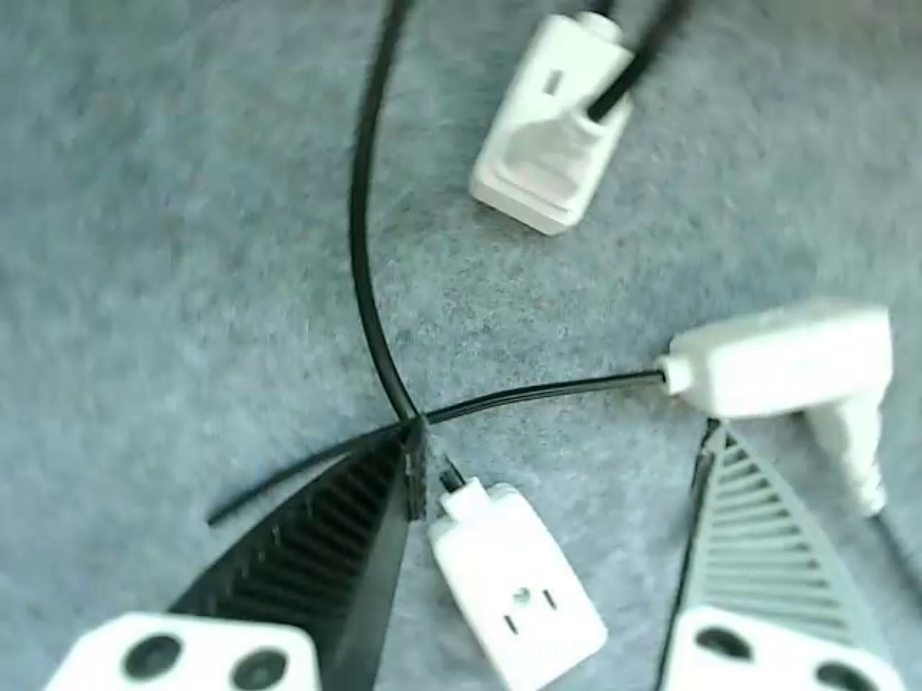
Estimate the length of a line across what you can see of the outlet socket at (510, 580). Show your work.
Physical size ≈ 2.9 cm
Endpoints: (462, 609), (561, 550)
Size in the image = √((561 − 462)² + (609 − 550)²) = 115 px
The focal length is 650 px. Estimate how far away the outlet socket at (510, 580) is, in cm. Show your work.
Depth = focal length × physical size ÷ size in the image = 650 × 2.9 ÷ 115 = 16.4 cm
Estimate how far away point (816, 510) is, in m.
0.196
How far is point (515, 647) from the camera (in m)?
0.163
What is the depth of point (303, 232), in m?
0.177
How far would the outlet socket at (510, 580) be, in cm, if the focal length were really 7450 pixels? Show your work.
Depth = focal length × physical size ÷ size in the image = 7450 × 2.9 ÷ 115 = 187.9 cm
